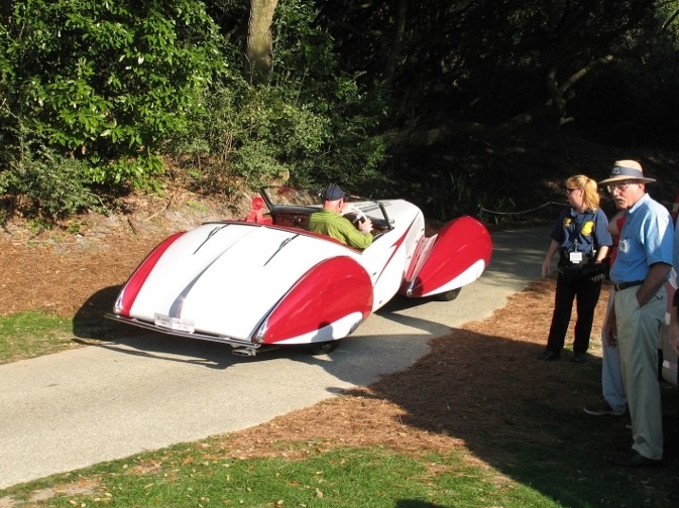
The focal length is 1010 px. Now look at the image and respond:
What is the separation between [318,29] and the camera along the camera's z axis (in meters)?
17.8

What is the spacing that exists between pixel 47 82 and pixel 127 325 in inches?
196

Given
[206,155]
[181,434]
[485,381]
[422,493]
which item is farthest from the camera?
[206,155]

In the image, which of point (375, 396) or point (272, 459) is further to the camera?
point (375, 396)

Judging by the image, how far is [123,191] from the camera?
14.7 metres

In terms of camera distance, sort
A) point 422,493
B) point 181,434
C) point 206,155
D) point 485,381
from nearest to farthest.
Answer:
point 422,493, point 181,434, point 485,381, point 206,155

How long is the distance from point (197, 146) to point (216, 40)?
163cm

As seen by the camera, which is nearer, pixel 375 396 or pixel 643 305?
pixel 643 305

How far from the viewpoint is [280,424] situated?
23.9 feet

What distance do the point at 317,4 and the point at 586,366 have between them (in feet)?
52.4

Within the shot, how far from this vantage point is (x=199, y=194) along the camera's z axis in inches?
607

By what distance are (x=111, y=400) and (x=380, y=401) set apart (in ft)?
6.82

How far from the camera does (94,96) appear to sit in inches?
525

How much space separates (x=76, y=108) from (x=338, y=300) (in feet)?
19.6

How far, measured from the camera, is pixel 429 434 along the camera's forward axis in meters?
7.06

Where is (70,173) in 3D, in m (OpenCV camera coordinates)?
(-3.60, -1.07, 13.44)

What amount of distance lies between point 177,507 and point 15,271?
23.9 feet

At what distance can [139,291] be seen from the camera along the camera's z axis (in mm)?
9094

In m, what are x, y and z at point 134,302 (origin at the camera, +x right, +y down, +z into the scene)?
(-1.83, 0.44, 8.99)

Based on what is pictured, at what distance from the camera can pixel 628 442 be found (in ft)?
22.8

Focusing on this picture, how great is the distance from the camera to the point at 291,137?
16207 mm

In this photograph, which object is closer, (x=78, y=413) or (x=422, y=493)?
(x=422, y=493)

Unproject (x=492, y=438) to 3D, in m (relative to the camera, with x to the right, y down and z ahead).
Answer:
(1.06, 1.27, 7.01)
